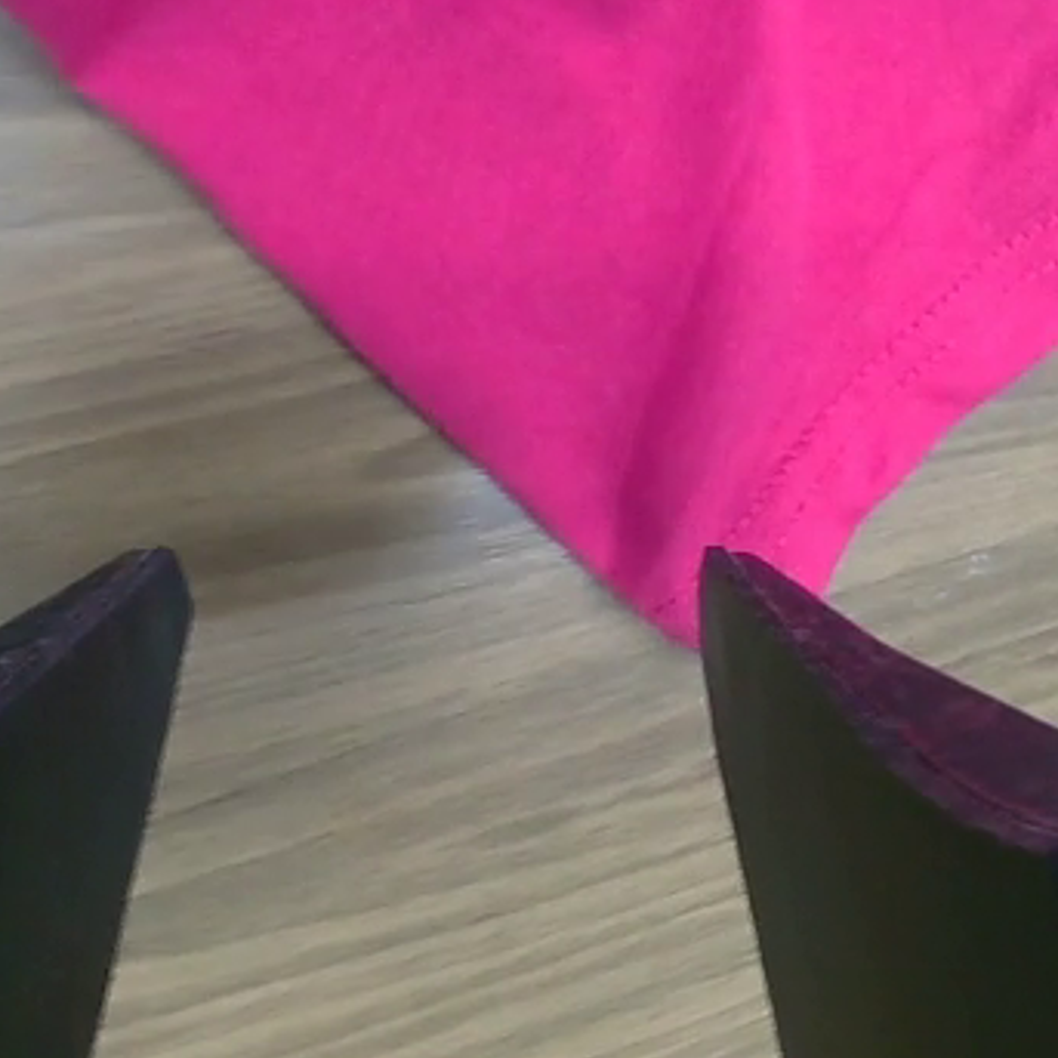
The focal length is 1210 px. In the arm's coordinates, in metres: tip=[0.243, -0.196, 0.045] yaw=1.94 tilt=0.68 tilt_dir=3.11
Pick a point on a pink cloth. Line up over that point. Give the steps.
Pink cloth: pixel (701, 69)
Spot straight below the gripper: (378, 494)
Gap right in the picture ≈ 0.047 m
Gap up in the picture ≈ 0.060 m
Picture right, in the arm's axes = (cos(yaw), sin(yaw)) = (cos(1.94), sin(1.94)) = (-0.361, 0.933)
Picture up, in the arm's axes = (-sin(yaw), cos(yaw)) = (-0.933, -0.361)
Move = gap right × picture right + gap up × picture up = 0.047 × (-0.361, 0.933) + 0.060 × (-0.933, -0.361) = (-0.073, 0.022) m
Target = tip + move = (0.243, -0.196) + (-0.073, 0.022) = (0.170, -0.174) m
Length of the move = √((-0.073)² + 0.022²) = 0.076 m
Lined up before moving (within 0.02 m)? 0.076 ≥ 0.02, so no
